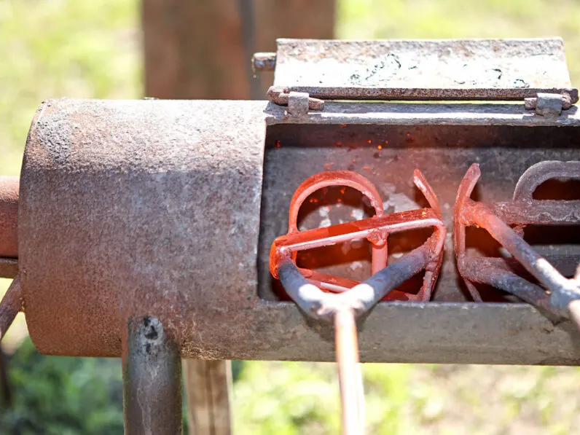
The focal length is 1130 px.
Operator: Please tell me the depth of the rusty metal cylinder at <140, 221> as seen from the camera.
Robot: ~82.7 centimetres
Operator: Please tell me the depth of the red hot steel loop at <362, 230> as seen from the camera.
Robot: ~89.2 centimetres
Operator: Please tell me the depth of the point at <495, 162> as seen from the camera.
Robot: ~102.7 centimetres
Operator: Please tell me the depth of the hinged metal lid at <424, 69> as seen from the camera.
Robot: ~91.6 centimetres
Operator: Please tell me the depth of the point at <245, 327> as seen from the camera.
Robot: ~82.9 centimetres
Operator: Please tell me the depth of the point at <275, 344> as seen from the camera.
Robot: ~83.7 centimetres
